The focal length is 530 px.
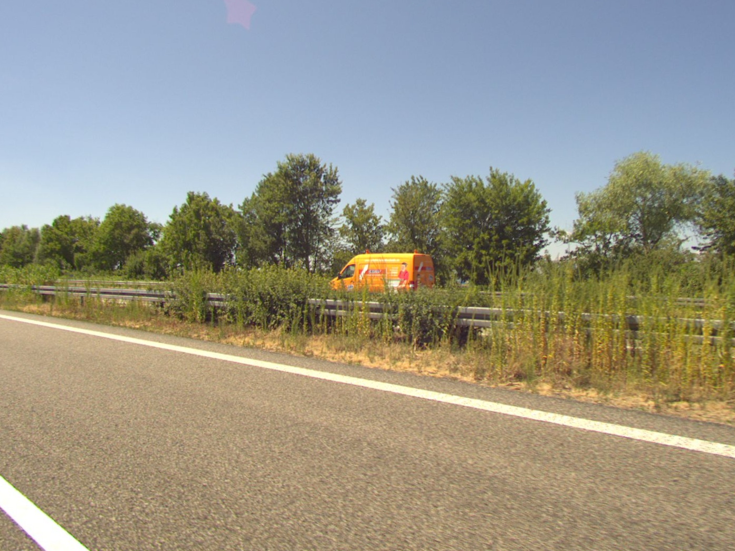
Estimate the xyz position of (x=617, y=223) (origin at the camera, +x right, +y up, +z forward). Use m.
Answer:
(14.45, 2.95, 30.83)

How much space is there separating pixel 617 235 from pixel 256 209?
2770 centimetres

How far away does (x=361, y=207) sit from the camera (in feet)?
132

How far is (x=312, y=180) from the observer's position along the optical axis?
134 ft

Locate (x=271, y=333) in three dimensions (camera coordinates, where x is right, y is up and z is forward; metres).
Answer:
(-1.95, -1.14, 10.64)

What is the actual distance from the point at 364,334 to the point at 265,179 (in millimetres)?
37337

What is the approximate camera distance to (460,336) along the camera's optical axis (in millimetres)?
8814

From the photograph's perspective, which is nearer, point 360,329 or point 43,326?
point 360,329

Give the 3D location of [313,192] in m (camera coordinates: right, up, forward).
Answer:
(-4.36, 6.48, 42.01)

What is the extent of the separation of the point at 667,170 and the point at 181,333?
30.4 metres

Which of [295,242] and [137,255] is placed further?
[137,255]

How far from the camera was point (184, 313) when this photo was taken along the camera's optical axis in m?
13.7

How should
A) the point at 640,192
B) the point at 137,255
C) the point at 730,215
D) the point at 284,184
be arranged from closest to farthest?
the point at 730,215
the point at 640,192
the point at 284,184
the point at 137,255

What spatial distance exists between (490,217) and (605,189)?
6.81m

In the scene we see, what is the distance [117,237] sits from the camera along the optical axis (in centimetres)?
6540

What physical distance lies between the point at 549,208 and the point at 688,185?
7.92 m

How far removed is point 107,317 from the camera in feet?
48.6

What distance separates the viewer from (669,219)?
3070 cm

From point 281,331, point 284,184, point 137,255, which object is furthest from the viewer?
point 137,255

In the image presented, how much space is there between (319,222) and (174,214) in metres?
19.2

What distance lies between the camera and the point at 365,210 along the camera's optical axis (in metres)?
38.7

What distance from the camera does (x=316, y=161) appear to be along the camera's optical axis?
42.8 metres

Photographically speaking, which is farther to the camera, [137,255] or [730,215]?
[137,255]
